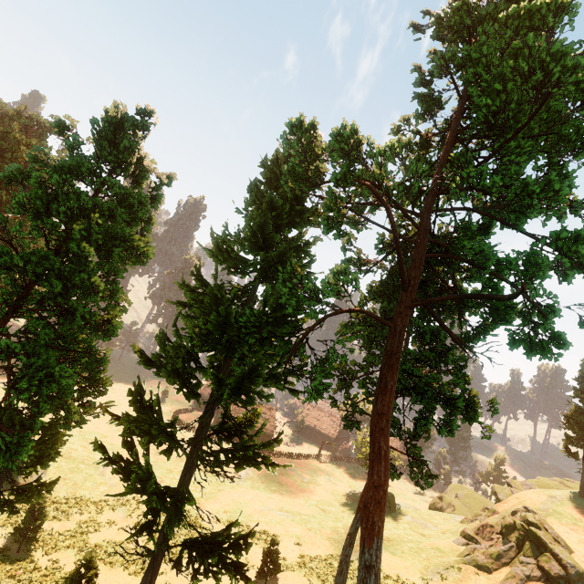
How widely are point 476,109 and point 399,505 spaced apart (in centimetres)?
5307

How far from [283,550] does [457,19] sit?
1679 inches

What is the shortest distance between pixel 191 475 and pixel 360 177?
18.4 metres

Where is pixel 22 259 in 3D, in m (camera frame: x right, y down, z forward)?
(-9.08, -1.09, 9.84)

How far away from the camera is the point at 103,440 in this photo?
40.8m

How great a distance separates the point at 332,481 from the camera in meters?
51.2

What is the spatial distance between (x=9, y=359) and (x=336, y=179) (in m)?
14.3

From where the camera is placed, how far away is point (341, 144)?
12516mm

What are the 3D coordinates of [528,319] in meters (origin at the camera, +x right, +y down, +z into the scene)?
(11.23, 1.32, 13.85)

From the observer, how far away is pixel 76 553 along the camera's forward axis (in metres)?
21.8

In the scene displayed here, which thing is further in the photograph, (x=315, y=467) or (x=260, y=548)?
(x=315, y=467)

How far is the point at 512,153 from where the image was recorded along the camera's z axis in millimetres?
12773

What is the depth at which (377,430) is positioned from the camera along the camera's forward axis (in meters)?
11.7

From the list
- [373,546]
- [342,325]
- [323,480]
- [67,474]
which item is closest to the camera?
[373,546]

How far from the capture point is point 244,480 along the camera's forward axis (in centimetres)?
4216

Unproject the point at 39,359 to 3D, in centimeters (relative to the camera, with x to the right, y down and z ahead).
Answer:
(-914, 246, 1058)

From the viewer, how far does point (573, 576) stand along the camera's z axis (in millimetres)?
22109

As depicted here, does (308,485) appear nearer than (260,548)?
No

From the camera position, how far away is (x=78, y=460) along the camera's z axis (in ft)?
112

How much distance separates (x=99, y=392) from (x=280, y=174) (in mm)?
16387

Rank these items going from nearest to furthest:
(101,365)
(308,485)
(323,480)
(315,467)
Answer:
(101,365), (308,485), (323,480), (315,467)

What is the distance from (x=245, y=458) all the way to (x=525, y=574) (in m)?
26.2

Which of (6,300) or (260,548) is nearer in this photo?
(6,300)
